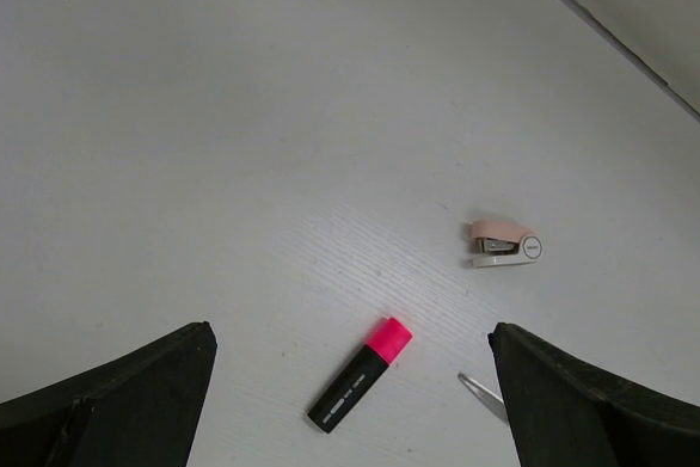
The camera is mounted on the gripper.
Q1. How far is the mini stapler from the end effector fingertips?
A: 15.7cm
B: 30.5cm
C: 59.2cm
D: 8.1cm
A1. B

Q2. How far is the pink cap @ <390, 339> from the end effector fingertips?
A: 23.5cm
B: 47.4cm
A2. A

